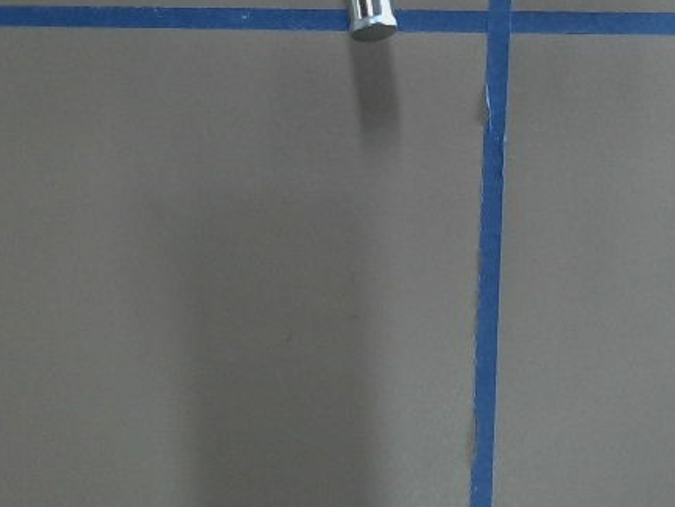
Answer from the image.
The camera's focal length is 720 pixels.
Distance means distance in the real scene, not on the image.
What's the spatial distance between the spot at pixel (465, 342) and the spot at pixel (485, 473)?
6.2 centimetres.

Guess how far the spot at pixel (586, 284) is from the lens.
32.6 centimetres.

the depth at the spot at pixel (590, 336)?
32.8 centimetres.

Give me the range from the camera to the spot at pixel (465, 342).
33.6 centimetres.

